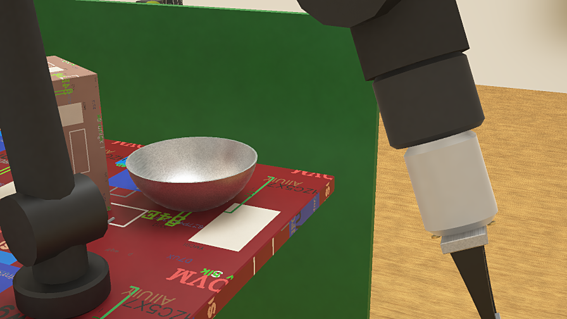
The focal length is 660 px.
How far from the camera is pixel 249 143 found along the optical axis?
1396 millimetres

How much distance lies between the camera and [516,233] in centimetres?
278.1

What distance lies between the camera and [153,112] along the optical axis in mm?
1474

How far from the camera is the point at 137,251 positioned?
2.842 ft

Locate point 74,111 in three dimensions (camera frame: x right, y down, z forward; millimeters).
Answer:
(-286, -66, 907)

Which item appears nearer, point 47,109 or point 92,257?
point 47,109

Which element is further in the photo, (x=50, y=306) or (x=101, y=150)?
(x=101, y=150)

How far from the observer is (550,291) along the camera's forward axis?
2358mm

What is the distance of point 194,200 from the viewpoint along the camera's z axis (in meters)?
0.93

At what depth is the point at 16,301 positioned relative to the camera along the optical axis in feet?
2.42

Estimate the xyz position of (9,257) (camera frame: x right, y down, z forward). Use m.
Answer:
(-0.354, 0.126, 0.854)

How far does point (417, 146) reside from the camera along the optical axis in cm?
36.3

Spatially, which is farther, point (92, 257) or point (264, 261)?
point (264, 261)

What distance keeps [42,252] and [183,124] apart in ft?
2.57

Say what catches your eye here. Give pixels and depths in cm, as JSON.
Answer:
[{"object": "bowl", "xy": [190, 168], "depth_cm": 107.7}]

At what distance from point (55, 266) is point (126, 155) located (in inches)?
19.83

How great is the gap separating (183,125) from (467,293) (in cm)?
136.7

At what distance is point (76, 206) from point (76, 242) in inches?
1.64
